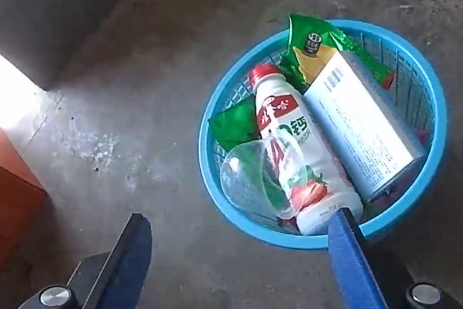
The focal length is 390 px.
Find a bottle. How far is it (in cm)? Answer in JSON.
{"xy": [320, 188], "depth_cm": 33.6}
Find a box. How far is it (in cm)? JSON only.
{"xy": [372, 139], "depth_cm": 33.0}
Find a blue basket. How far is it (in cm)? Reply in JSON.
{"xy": [417, 94], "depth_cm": 36.0}
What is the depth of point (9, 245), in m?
0.749
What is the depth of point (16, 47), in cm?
89.4
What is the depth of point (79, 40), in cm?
102.6
